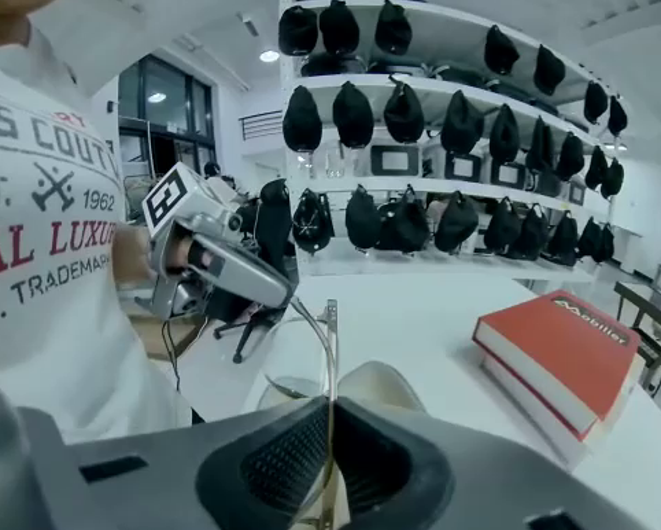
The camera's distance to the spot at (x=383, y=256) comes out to 101.6 cm.
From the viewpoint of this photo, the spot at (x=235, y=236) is 25.1 cm away.
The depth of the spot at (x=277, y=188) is 128.2 cm.
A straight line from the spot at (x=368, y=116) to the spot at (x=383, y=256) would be 61.4 cm long.
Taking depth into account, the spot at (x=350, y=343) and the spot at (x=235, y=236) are 21.8 cm apart.
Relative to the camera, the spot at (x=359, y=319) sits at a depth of 35.2 cm.
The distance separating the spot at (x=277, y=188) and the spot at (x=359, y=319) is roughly 116.2 cm.
